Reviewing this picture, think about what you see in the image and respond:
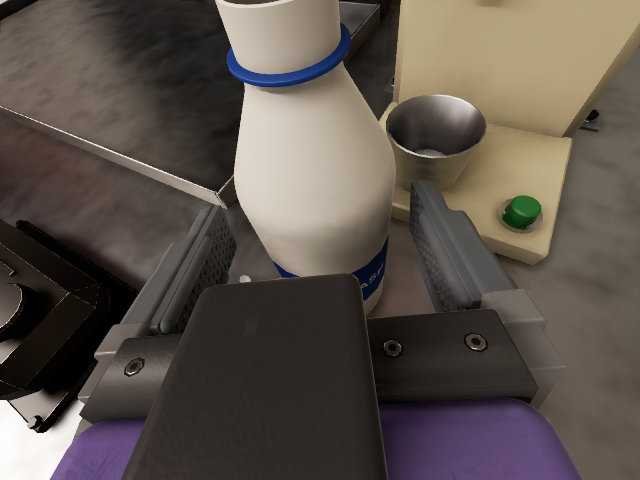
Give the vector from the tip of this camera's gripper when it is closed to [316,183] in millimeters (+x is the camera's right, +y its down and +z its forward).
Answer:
(0, -7, -55)

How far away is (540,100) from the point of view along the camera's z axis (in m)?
0.250

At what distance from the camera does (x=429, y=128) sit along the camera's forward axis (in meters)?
0.263

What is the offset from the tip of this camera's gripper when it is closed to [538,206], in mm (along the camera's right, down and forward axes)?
(158, -12, 58)

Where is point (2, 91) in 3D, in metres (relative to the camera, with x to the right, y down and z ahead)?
(-0.519, -0.243, 0.491)

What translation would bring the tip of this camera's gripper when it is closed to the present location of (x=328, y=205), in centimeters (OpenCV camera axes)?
(0.4, 0.0, -5.0)

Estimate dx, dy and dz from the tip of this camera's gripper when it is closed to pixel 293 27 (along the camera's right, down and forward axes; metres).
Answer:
(-0.005, -0.039, -0.085)

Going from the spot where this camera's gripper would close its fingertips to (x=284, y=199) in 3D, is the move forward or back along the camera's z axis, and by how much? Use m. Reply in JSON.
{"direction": "back", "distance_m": 0.050}

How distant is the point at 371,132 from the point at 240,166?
0.166 ft

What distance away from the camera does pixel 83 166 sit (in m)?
0.367

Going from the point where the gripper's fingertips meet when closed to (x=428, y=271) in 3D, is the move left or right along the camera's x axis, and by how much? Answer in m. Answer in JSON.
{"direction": "right", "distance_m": 0.047}

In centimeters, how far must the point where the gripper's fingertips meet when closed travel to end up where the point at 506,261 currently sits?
16.9

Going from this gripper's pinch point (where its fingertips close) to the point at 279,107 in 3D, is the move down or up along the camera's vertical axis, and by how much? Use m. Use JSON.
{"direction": "up", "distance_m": 0.027}

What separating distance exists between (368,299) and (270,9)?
16.4 centimetres

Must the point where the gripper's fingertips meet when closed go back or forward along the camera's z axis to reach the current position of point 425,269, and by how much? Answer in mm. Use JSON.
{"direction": "back", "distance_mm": 29}

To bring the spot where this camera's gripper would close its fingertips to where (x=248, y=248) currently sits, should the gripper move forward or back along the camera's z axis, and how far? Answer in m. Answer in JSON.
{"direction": "forward", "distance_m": 0.115}

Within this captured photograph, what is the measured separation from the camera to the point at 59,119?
42.3 centimetres

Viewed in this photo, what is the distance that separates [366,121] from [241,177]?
2.02 inches

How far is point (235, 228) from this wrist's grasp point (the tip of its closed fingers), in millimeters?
152

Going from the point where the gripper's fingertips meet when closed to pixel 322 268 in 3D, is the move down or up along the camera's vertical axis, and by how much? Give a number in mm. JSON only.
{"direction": "down", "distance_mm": 26}
